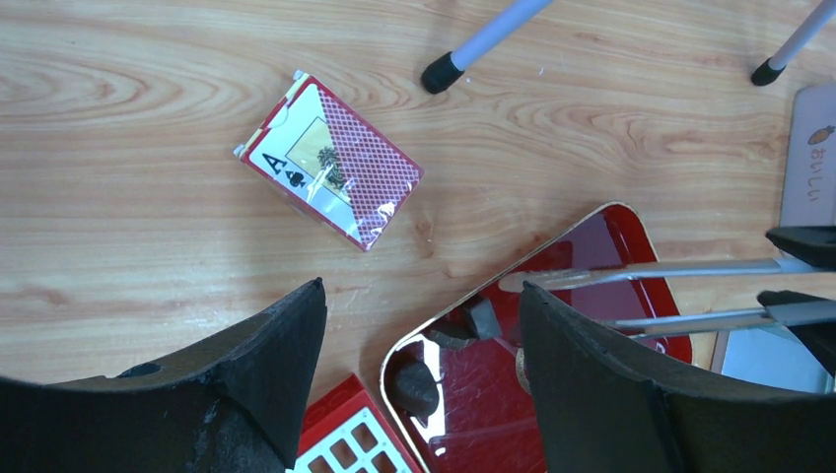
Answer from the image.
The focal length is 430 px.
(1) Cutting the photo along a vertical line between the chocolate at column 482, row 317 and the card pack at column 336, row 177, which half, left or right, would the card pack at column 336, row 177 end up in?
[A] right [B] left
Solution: B
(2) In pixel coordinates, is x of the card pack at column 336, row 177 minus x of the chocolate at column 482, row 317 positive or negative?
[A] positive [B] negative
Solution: B
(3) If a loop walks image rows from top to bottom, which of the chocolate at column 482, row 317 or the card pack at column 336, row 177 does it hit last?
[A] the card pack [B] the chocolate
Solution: B
